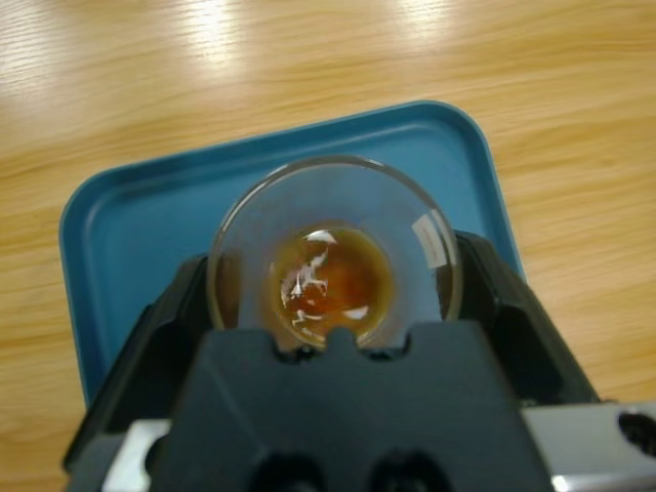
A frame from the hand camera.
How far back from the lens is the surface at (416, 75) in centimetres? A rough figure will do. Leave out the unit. 18
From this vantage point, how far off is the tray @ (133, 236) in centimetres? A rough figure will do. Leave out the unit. 18
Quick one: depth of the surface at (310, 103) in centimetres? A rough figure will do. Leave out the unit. 18
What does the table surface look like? It is a light, yellowish surface with a wood grain.
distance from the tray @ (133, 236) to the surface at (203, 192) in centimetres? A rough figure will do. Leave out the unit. 5
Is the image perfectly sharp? No, the image looks somewhat soft and blurry.
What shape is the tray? The tray is a rectangle with rounded corners.
